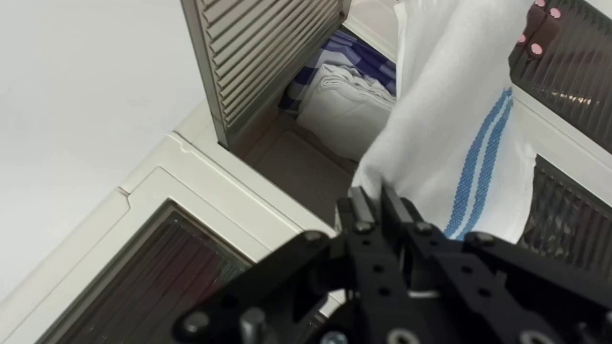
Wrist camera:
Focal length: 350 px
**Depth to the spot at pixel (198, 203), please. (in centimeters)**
28.5 centimeters

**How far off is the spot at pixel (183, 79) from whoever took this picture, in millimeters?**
416 millimeters

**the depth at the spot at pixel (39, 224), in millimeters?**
339 millimeters

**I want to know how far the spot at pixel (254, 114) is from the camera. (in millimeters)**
336 millimeters

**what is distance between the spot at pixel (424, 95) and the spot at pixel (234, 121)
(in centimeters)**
18.2 centimeters

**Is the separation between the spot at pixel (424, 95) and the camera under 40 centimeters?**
Yes

